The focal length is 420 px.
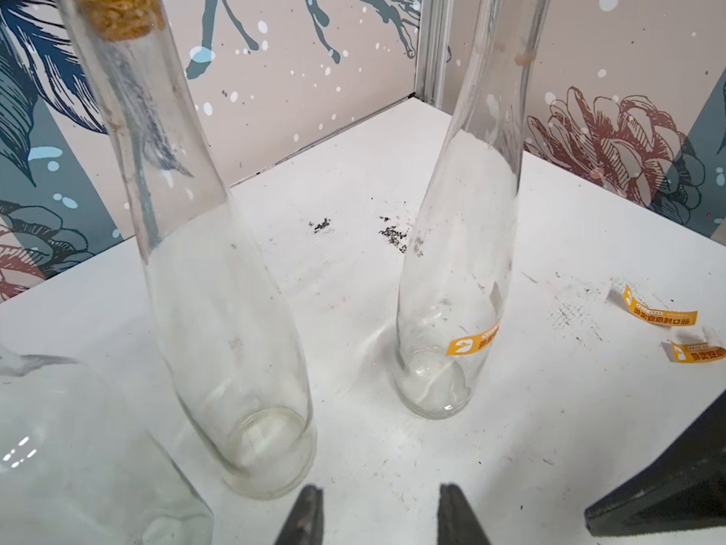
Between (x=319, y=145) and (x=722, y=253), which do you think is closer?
(x=722, y=253)

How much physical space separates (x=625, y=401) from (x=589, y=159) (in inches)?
15.92

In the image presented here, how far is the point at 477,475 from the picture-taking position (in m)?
0.33

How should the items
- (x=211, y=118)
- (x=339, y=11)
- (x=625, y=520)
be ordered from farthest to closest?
(x=339, y=11) > (x=211, y=118) > (x=625, y=520)

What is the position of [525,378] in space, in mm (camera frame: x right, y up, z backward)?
(151, -92, -385)

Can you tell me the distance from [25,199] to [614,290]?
63.3 cm

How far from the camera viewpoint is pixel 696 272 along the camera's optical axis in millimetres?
471

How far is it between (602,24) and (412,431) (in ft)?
1.76

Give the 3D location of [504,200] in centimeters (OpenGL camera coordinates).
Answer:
(7.8, 3.7, -22.6)

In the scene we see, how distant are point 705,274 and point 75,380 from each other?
590mm

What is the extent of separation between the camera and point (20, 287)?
18.97 inches

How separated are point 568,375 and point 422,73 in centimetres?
58.8

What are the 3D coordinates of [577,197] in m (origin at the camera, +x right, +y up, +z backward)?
(0.296, 0.097, -0.563)

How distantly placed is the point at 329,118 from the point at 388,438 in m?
0.50

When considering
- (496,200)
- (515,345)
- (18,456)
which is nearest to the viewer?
(18,456)

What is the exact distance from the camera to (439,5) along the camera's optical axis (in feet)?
2.27

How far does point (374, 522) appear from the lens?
310 millimetres

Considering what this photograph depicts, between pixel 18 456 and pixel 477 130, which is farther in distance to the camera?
pixel 477 130

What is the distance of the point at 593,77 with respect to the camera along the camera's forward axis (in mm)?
573

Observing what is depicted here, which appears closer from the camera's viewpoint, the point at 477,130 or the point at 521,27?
the point at 521,27

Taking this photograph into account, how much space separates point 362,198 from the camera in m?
0.56

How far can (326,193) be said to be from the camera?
1.861 feet

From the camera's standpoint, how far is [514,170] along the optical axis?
218mm
